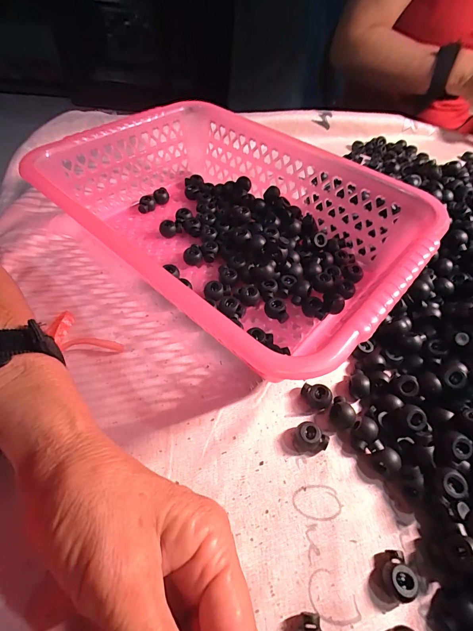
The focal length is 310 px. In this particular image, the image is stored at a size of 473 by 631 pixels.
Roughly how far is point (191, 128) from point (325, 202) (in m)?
0.188

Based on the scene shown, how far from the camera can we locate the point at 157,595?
0.391ft

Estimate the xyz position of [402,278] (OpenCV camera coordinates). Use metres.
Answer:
(0.106, -0.024, 0.201)

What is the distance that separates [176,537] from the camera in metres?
0.136

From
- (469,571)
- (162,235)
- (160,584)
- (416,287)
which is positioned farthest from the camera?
(162,235)

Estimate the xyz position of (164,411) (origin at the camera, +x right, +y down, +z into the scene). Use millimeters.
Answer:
(-51, 69, 225)

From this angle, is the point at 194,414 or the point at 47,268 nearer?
the point at 194,414

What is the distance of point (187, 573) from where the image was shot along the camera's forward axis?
0.133m

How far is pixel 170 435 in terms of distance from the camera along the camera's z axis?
21.6cm

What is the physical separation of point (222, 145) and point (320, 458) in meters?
0.336

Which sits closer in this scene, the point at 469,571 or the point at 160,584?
the point at 160,584

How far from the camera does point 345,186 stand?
290 millimetres

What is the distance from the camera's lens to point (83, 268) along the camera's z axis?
295mm

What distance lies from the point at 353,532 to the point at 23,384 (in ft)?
0.684

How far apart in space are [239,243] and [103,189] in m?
0.158

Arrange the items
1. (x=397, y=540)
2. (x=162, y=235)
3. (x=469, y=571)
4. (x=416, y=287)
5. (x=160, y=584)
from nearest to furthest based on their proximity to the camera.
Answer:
(x=160, y=584) → (x=469, y=571) → (x=397, y=540) → (x=416, y=287) → (x=162, y=235)

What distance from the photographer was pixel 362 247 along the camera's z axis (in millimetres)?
304

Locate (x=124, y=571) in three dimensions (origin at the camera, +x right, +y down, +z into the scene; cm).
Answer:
(-4.1, 9.4, 11.5)

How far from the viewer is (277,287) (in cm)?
27.8

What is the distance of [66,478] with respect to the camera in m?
0.131

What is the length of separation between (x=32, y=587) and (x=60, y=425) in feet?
0.300

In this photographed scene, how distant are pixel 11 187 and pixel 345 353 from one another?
401mm

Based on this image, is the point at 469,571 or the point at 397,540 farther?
the point at 397,540
